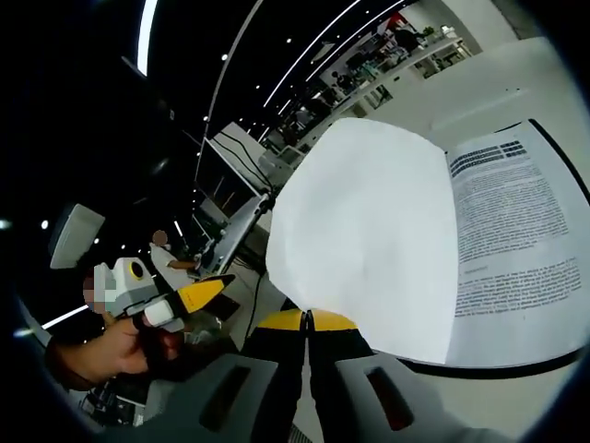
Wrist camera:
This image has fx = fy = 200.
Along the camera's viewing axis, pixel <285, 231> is 12.7 cm out.
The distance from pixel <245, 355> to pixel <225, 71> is 366.0 cm.
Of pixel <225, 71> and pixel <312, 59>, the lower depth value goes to pixel <225, 71>.
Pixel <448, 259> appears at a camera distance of 14.0 cm.
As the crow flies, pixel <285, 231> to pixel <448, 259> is 14.8 cm.
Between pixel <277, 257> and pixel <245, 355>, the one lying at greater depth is pixel <277, 257>.
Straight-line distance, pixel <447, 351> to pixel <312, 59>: 644.3 cm.
